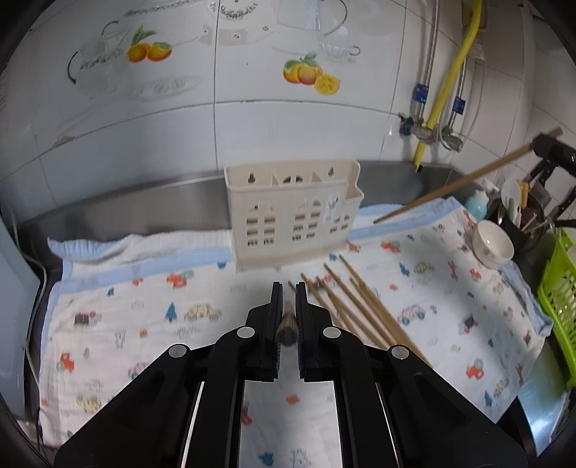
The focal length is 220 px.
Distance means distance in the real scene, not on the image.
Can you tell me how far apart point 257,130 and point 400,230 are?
0.35 metres

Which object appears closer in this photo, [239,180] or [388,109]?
[239,180]

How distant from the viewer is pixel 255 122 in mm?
305

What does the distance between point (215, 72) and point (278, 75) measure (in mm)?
92

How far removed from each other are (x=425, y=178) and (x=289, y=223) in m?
0.44

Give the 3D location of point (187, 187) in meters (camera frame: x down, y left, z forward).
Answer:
(-0.067, 0.153, 0.303)

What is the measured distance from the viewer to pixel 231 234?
371 millimetres

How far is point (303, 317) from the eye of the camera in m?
0.09

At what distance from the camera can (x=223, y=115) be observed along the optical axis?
28.1 centimetres

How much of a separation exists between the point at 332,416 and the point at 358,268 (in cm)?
23.2

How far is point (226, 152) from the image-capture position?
32.1 cm

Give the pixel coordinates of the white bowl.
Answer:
[493,245]

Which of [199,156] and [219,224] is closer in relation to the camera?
[199,156]

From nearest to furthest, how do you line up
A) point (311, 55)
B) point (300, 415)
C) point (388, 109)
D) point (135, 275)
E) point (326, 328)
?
point (326, 328), point (300, 415), point (311, 55), point (135, 275), point (388, 109)

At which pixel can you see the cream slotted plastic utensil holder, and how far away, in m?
(293,220), 0.288 m

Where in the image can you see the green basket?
[558,299]

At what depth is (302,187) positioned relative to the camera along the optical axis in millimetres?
254

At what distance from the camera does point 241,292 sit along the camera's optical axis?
0.973 ft

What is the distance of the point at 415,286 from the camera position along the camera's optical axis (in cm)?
32.6

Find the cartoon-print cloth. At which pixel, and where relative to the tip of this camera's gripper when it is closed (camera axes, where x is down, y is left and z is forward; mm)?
[144, 317], offset (81, 199, 110)

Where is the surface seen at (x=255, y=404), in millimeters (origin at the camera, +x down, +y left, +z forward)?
(185, 37, 184)
